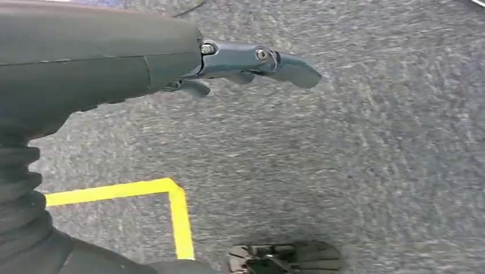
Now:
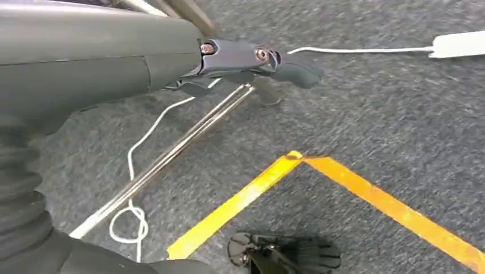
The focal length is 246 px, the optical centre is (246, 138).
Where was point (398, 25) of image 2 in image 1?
[378, 35]
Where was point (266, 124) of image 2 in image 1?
[254, 129]
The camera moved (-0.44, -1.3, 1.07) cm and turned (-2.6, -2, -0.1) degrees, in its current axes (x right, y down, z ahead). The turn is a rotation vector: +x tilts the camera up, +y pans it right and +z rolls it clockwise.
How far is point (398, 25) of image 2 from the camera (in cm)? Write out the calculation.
Match in image 1: (378, 35)
Lens distortion: small
Corrected for the turn = (378, 35) rotated by (2.6, 2, 0.1) degrees = (392, 20)
Shift in x = 392 − 398 = -6 px, too small to triangulate
Depth ≈ 41.0 cm
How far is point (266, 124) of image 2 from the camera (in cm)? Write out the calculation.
Match in image 1: (254, 129)
Lens distortion: small
Corrected for the turn = (254, 129) rotated by (2.6, 2, 0.1) degrees = (263, 118)
Shift in y = 118 − 124 = -6 px, too small to triangulate
Depth ≈ 45.0 cm
